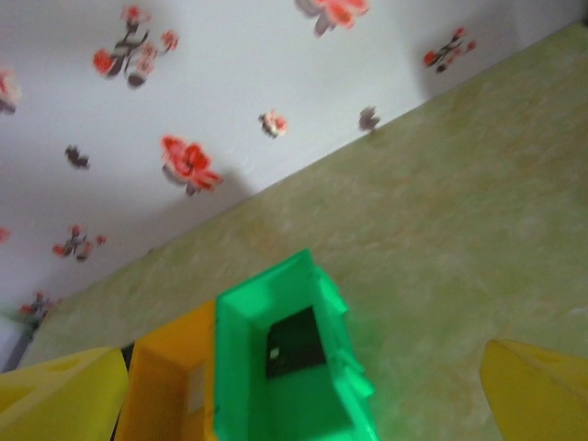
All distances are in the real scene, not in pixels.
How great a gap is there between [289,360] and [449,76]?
1.465 feet

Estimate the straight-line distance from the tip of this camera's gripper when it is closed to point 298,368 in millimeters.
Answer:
297

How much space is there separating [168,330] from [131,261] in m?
0.380

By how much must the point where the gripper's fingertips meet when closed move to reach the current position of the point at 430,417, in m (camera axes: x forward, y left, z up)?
(0.192, -0.106, -0.122)

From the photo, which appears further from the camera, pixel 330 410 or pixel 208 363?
pixel 208 363

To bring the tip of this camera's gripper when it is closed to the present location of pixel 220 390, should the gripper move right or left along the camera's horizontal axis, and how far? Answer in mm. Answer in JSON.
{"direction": "left", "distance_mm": 68}

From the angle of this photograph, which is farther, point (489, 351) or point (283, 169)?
point (283, 169)

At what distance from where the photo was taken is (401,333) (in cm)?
34.1

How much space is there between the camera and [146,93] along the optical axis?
502 mm

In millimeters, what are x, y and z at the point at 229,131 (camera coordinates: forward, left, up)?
(552, 104, 138)

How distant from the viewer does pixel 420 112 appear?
53.0 centimetres

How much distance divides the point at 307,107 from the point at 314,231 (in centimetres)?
19.0

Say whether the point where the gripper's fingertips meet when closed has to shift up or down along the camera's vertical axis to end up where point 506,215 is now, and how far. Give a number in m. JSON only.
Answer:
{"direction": "up", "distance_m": 0.042}

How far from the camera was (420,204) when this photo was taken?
425 millimetres

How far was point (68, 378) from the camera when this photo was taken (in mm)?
74

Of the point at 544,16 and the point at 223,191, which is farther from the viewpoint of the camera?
the point at 223,191

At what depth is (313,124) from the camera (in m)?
0.554

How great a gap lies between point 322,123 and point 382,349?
1.145ft

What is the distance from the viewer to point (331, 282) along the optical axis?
354mm

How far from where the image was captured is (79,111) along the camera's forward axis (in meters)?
0.513

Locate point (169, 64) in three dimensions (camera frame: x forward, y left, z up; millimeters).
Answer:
(478, 171, 211)

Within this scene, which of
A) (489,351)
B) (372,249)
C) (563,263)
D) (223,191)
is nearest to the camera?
(489,351)

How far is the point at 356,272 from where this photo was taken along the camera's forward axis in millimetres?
414

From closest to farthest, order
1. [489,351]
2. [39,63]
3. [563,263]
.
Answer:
1. [489,351]
2. [563,263]
3. [39,63]

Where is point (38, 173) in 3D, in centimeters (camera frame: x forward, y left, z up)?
(57.7, 42.1, 7.8)

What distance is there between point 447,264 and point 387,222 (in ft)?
0.315

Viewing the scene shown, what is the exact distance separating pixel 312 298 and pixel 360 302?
8.1 cm
